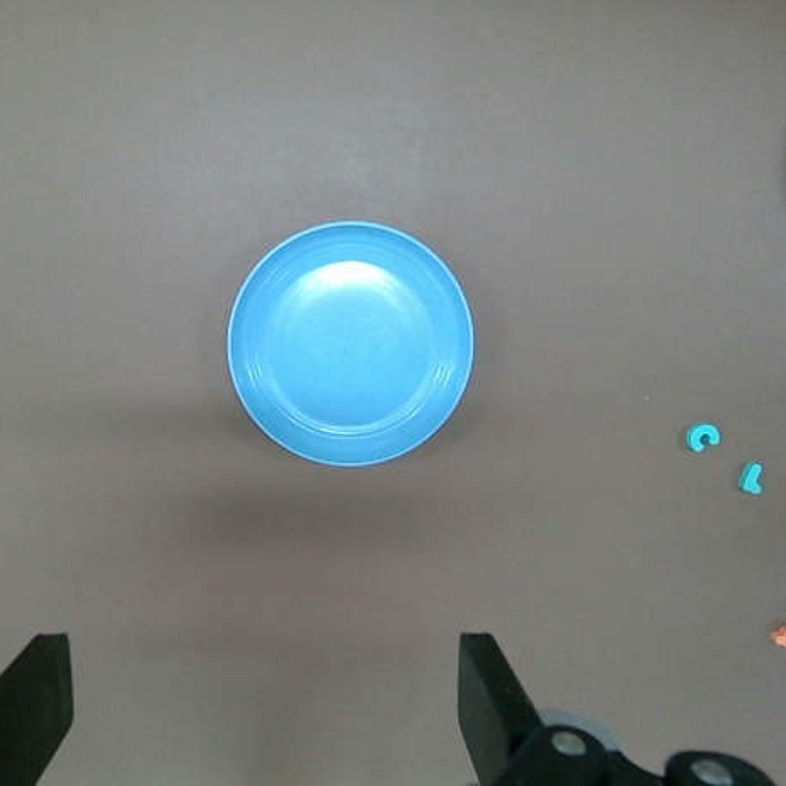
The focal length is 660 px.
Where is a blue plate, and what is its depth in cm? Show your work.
Pixel: (349, 346)
Edge pixels: (227, 344), (475, 344)
Span in pixels = 475 - 227 = 248 px
Physical span: about 19.9 cm
Distance from the camera = focal length * physical span / span in pixels = 660 * 19.9 / 248 = 53.0 cm
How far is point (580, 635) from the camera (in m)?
0.604
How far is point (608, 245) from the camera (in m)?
0.539
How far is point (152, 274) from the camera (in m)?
0.545
